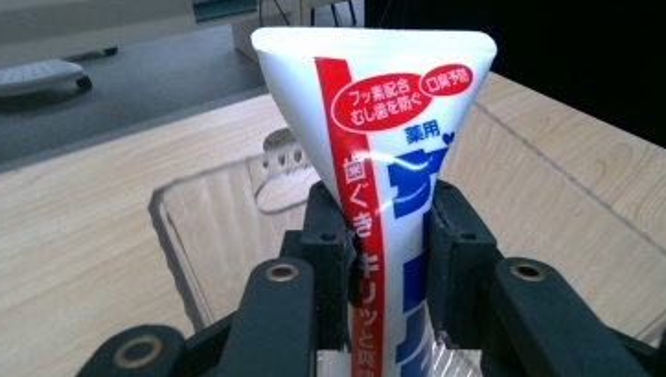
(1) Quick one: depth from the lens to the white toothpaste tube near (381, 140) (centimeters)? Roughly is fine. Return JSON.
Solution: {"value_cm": 8}
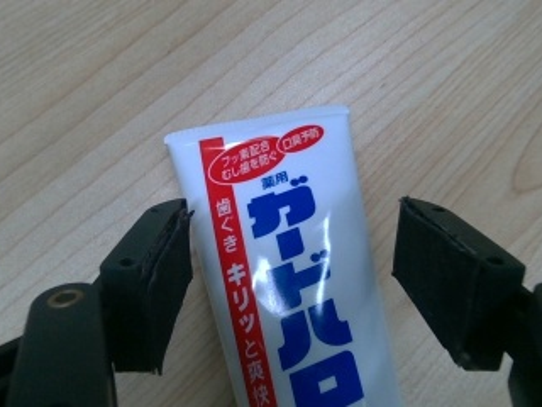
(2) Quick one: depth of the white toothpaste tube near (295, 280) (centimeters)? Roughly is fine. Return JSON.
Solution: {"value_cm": 11}
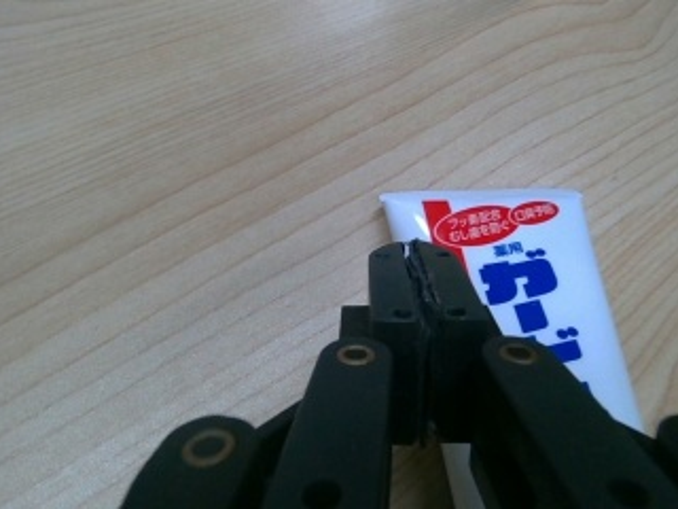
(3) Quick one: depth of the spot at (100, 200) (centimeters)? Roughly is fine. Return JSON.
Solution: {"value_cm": 14}
